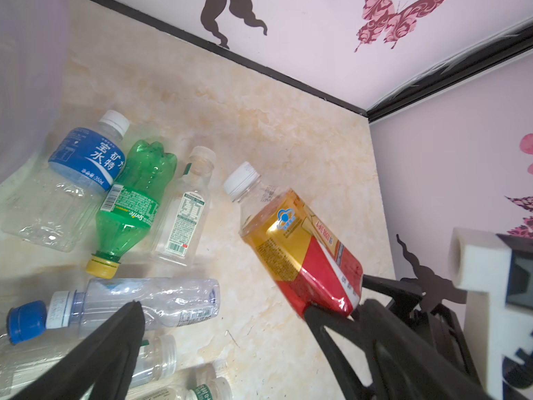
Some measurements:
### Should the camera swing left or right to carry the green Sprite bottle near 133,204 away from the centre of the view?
right

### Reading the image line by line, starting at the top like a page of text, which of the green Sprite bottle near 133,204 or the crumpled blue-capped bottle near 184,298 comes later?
the crumpled blue-capped bottle

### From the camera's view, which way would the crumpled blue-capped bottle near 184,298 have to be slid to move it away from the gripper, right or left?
left

